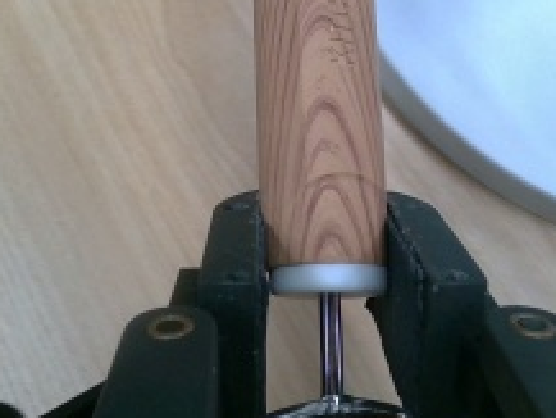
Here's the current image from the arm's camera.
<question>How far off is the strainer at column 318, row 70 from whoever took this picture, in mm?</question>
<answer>100 mm</answer>
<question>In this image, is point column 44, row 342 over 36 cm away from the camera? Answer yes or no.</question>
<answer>no</answer>
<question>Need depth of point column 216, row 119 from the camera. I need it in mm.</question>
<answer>159 mm</answer>
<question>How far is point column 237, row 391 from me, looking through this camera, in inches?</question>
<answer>3.1 in</answer>
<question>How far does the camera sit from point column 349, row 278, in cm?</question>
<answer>9.2 cm</answer>
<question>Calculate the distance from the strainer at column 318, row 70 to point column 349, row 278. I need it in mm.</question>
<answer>37 mm</answer>
